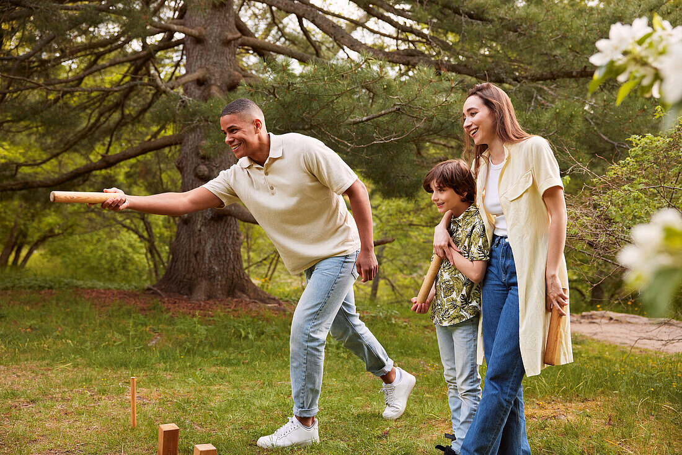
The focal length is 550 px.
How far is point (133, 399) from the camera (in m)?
3.195
